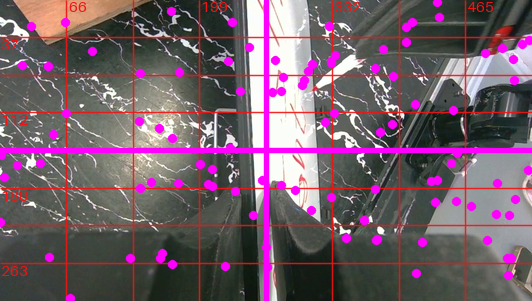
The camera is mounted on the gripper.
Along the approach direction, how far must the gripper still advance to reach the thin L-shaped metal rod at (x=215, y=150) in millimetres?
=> 156 mm
